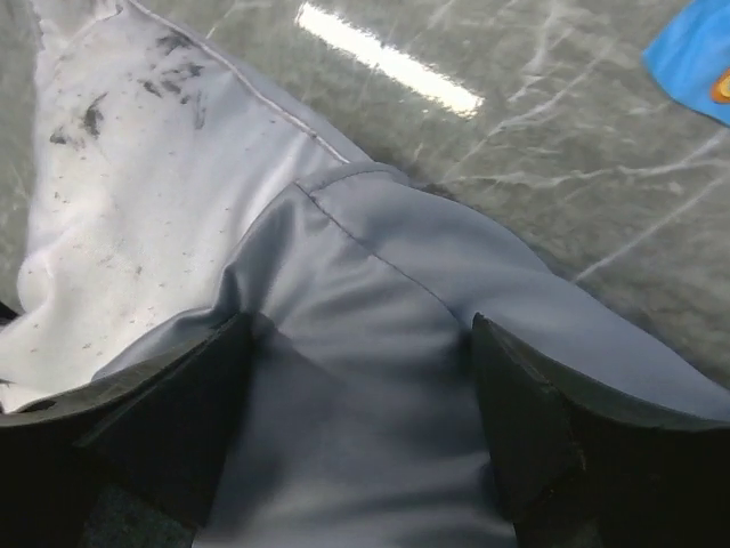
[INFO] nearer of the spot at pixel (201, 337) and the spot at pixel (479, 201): spot at pixel (201, 337)
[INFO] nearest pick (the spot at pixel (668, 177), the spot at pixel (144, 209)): spot at pixel (144, 209)
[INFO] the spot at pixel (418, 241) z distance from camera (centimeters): 15.0
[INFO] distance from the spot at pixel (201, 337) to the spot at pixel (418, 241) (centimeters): 7.4
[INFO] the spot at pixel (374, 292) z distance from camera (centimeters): 14.3
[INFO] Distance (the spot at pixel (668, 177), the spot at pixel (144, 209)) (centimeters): 27.7
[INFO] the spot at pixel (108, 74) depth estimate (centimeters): 16.3
